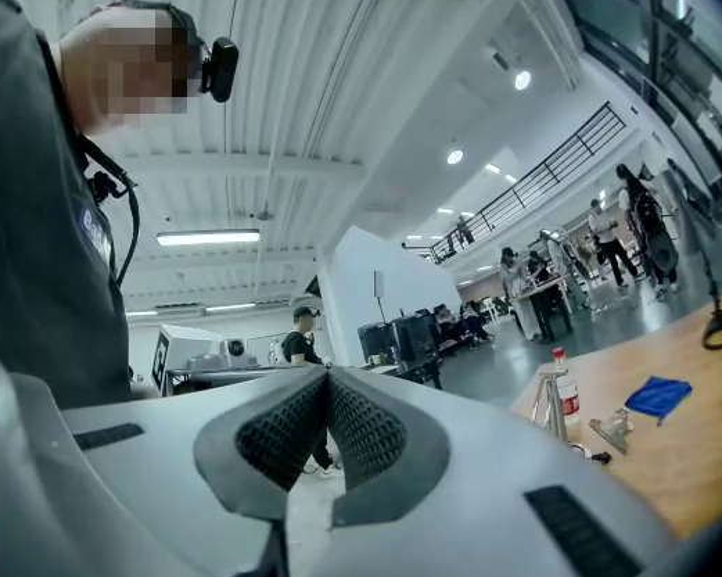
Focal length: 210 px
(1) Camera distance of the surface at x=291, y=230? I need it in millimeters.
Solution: It's roughly 2831 mm from the lens.
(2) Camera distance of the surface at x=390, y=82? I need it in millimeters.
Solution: It's roughly 1209 mm from the lens.
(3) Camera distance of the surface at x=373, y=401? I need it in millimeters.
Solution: It's roughly 78 mm from the lens.
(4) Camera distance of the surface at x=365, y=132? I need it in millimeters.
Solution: It's roughly 1644 mm from the lens.
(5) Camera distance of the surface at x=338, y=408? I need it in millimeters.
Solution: It's roughly 96 mm from the lens.
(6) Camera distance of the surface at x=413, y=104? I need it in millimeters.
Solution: It's roughly 1264 mm from the lens.
